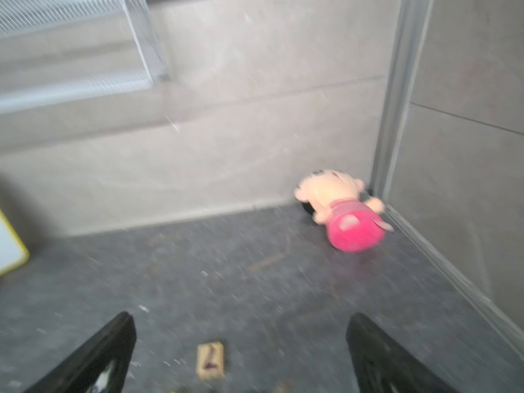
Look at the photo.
(1) wrist view, fingers at the bare wooden block, up or down?
Solution: down
(2) Find the left/right offset of the bare wooden block relative to the tips of the gripper. No need to be exact.
Solution: left 44 millimeters
(3) How far away along the pointing direction is the bare wooden block from the gripper fingertips? No need to be exact.
Solution: approximately 107 millimeters
